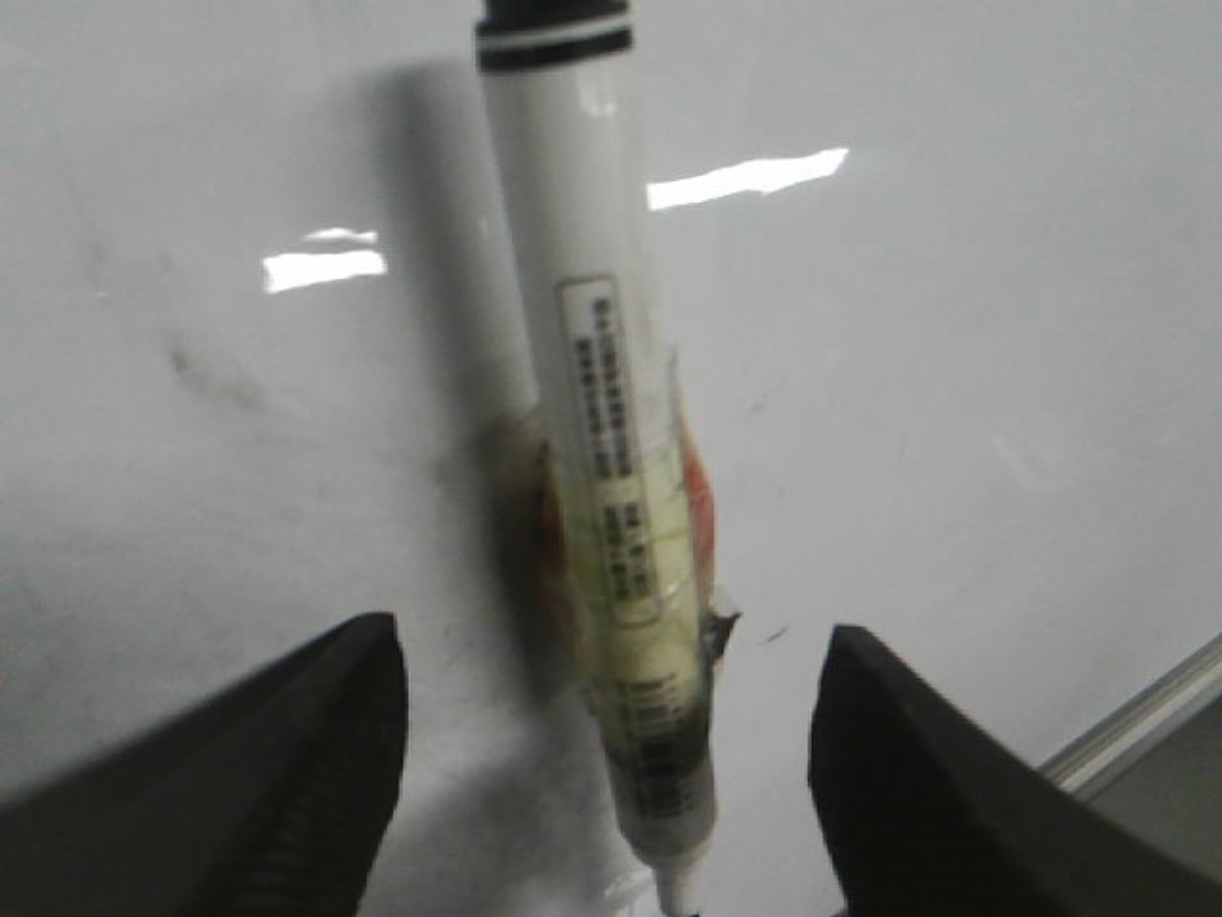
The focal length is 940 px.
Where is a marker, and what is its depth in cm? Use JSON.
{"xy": [558, 65], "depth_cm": 7.7}
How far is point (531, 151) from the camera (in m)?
0.080
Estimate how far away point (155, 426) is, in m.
0.093
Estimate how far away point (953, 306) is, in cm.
15.9
